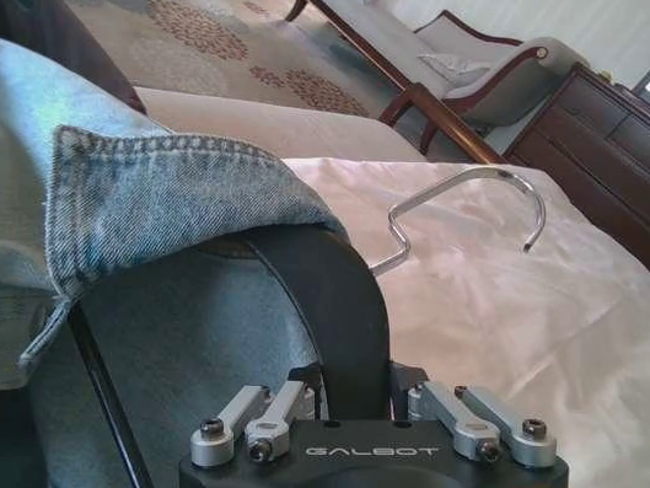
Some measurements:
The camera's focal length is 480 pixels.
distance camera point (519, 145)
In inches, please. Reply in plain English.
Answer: Looking through the camera, point (519, 145) is about 114.7in away.
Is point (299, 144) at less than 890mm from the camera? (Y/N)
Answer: N
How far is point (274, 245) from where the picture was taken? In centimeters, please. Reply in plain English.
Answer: Point (274, 245) is at a depth of 21.7cm.
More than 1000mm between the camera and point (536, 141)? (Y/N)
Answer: Y
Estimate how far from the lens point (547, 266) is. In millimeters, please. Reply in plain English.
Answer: The camera sees point (547, 266) at a depth of 916mm.
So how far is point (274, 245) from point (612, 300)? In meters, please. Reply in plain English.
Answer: Measured in 3D, the distance from point (274, 245) to point (612, 300) is 0.948m.
